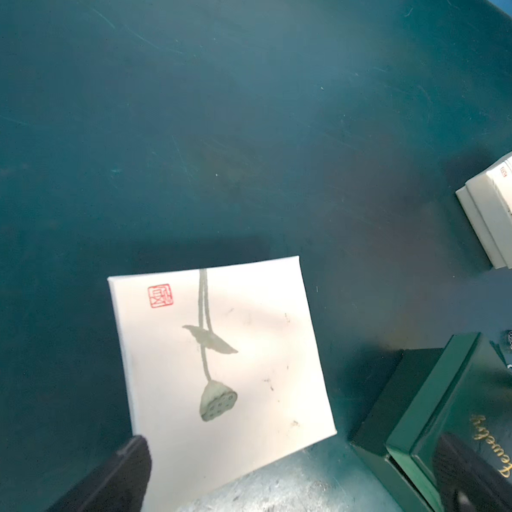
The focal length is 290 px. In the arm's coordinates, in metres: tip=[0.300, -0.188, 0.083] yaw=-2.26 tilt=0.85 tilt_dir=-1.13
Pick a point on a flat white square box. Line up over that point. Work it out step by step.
Flat white square box: pixel (219, 353)
Going straight down, the gripper lands at: (257, 413)
Offset right in the picture ≈ -0.019 m
Offset up in the picture ≈ 0.023 m
Picture right, in the arm's axes = (cos(yaw), sin(yaw)) = (cos(-2.26), sin(-2.26)) = (-0.636, -0.772)
Picture up, in the arm's axes = (-sin(yaw), cos(yaw)) = (0.772, -0.636)
Move = offset right × picture right + offset up × picture up = -0.019 × (-0.636, -0.772) + 0.023 × (0.772, -0.636) = (0.030, 0.000) m
Target = tip + move = (0.300, -0.188) + (0.030, 0.000) = (0.330, -0.188) m
Distance to move = √(0.030² + 0.000²) = 0.030 m
Lined up before moving (within 0.02 m)? 0.030 ≥ 0.02, so no
